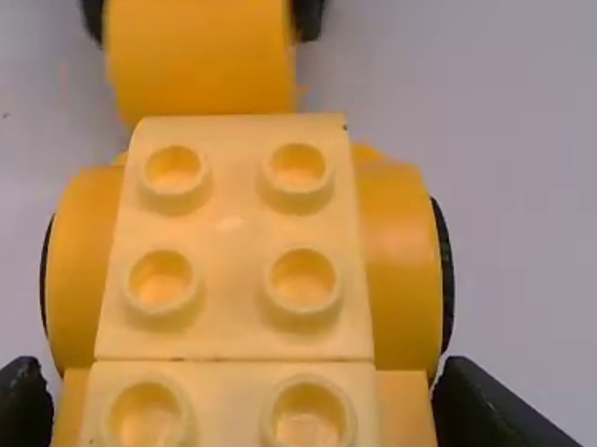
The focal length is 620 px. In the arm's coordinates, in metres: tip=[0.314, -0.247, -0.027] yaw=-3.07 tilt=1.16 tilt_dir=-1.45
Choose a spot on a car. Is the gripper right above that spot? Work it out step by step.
Car: at (233, 260)
Where the gripper would land: (236, 393)
Gap right in the image: about 0.003 m
Gap up in the image: about 0.007 m
Image right, in the arm's axes = (cos(yaw), sin(yaw)) = (cos(-3.07), sin(-3.07)) = (-0.997, -0.072)
Image up, in the arm's axes = (-sin(yaw), cos(yaw)) = (0.072, -0.997)
Move = gap right * image right + gap up * image up = 0.003 * (-0.997, -0.072) + 0.007 * (0.072, -0.997) = (-0.002, -0.007) m
Target = tip + move = (0.314, -0.247) + (-0.002, -0.007) = (0.312, -0.254) m
Distance to move = sqrt((-0.002)^2 + (-0.007)^2) = 0.007 m
Lined up (within 0.02 m)? 0.007 < 0.02, so yes
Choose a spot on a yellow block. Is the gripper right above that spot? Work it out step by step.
Yellow block: at (199, 67)
Where the gripper would land: (236, 393)
Gap right in the image: about -0.002 m
Gap up in the image: about 0.049 m
Image right, in the arm's axes = (cos(yaw), sin(yaw)) = (cos(-3.07), sin(-3.07)) = (-0.997, -0.072)
Image up, in the arm's axes = (-sin(yaw), cos(yaw)) = (0.072, -0.997)
Move = gap right * image right + gap up * image up = -0.002 * (-0.997, -0.072) + 0.049 * (0.072, -0.997) = (0.006, -0.049) m
Target = tip + move = (0.314, -0.247) + (0.006, -0.049) = (0.320, -0.296) m
Distance to move = sqrt(0.006^2 + (-0.049)^2) = 0.049 m
Lined up (within 0.02 m)? 0.049 >= 0.02, so no
